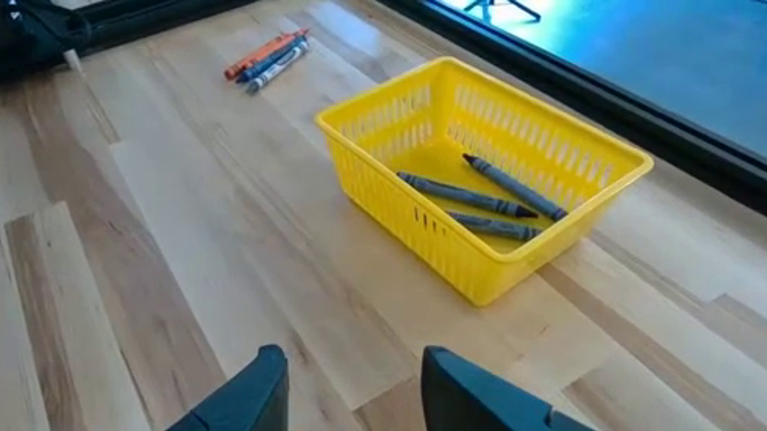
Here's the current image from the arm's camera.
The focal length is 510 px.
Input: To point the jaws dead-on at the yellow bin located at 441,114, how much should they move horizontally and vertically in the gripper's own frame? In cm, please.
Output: right by 7.7, up by 4.1
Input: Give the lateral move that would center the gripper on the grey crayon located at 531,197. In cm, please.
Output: right by 12.3
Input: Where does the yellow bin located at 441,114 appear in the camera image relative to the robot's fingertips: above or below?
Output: above
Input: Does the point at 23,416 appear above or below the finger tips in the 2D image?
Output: below
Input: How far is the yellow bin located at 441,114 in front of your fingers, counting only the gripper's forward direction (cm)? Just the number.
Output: 27.6
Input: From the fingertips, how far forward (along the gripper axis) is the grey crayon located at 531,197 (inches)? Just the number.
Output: 8.5
